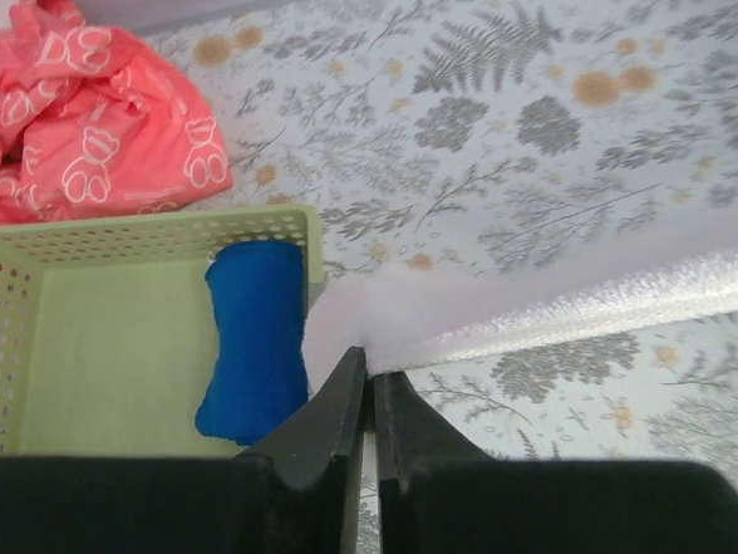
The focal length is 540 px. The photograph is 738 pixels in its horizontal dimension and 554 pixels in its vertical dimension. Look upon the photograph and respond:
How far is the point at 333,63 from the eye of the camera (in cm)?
54.8

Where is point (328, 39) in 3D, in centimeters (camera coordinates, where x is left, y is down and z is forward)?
(4.2, -24.3, 55.8)

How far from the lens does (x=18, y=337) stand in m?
0.470

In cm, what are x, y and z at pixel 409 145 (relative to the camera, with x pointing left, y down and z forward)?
(-3.9, -12.4, 50.9)

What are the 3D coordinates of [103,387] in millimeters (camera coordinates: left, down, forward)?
(231, 96, 469)

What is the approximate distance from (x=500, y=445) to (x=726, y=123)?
353 mm

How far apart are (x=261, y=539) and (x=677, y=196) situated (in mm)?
516

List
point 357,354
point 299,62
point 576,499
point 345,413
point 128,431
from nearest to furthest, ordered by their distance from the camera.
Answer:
point 576,499 < point 345,413 < point 357,354 < point 128,431 < point 299,62

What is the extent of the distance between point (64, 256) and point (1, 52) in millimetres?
183

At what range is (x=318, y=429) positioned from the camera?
0.287 feet

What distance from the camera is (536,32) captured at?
0.531 metres

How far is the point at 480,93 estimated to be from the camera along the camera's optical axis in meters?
0.518

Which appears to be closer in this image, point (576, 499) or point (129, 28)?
point (576, 499)

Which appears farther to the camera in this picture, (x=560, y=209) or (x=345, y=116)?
(x=345, y=116)

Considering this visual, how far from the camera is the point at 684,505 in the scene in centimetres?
3.2

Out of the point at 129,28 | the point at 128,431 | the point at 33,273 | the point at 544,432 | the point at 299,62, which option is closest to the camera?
the point at 544,432

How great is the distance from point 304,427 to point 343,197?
42.4cm

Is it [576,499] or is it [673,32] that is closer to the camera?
[576,499]

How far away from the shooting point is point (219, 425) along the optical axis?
1.311 feet

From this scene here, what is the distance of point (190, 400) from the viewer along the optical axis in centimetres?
45.7

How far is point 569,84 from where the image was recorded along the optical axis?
1.671ft

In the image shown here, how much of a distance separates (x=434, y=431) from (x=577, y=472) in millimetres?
55

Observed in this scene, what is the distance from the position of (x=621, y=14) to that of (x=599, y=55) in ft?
0.178
